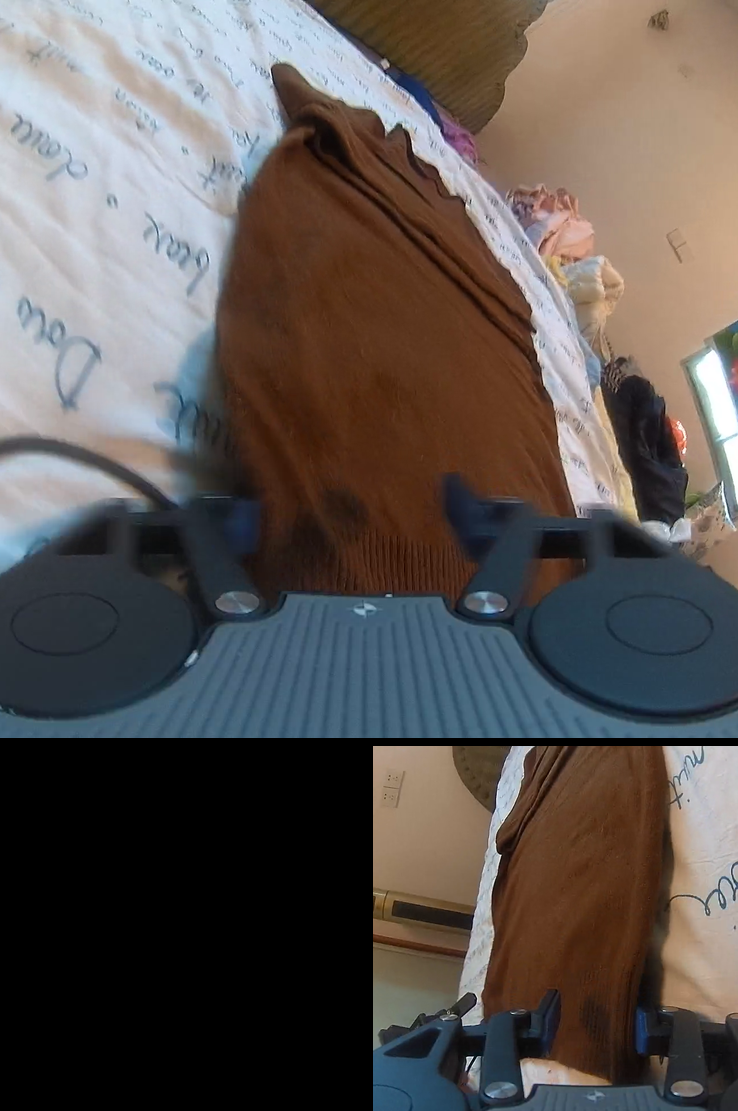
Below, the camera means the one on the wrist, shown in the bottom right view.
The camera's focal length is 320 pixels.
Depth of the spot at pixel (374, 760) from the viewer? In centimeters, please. 112.0cm from the camera.
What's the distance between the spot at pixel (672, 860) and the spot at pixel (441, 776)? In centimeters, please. Approximately 137.1cm.
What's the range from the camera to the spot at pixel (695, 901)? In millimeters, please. The camera is 111mm from the spot at pixel (695, 901).
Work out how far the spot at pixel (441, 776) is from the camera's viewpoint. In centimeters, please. 121.2cm from the camera.
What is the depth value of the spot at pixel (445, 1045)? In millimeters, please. Roughly 77mm from the viewpoint.
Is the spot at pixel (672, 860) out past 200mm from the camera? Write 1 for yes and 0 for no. 0
